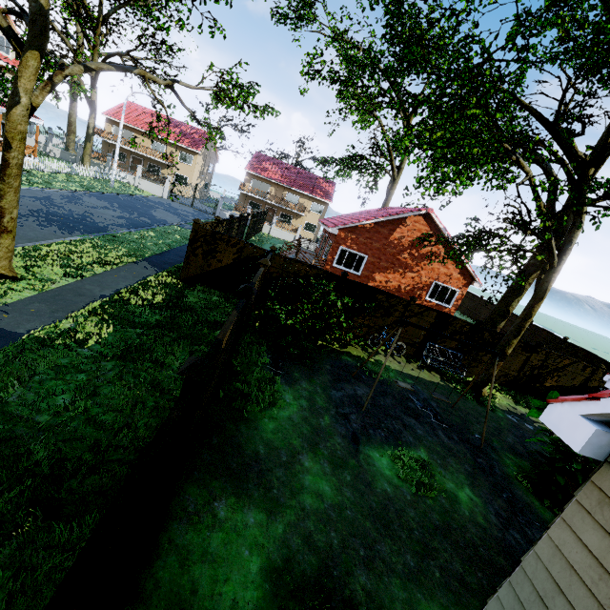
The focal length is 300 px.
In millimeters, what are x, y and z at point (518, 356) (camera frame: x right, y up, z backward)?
(9422, -2287, -13430)

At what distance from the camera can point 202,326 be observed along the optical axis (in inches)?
366

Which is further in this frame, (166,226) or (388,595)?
(166,226)

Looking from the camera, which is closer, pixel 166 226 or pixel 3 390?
pixel 3 390

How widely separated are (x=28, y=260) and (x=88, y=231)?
18.7 ft

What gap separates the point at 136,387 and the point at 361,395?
5732 mm

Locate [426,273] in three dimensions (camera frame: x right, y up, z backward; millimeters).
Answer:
(8311, 2184, -20859)

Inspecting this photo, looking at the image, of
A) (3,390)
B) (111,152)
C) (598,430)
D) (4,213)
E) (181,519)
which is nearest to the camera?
(598,430)

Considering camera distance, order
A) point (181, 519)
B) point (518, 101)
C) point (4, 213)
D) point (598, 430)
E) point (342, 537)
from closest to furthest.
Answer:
point (598, 430), point (181, 519), point (342, 537), point (4, 213), point (518, 101)

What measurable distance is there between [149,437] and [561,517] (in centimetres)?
553

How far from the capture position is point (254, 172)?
44094 millimetres

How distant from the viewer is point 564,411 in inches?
123

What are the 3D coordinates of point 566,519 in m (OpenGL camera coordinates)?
(2.60, -2.14, -3.03)

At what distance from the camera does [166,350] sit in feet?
24.6

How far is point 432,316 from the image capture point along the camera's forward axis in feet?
42.0

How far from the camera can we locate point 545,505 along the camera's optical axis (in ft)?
23.2

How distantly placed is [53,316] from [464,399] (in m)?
12.9

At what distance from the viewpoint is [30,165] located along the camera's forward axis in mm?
24000

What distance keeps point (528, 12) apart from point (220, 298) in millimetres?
10476

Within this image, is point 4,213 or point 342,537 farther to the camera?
point 4,213

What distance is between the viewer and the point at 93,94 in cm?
2984

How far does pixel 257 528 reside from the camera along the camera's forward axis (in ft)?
13.7

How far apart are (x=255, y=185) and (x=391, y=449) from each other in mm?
50899
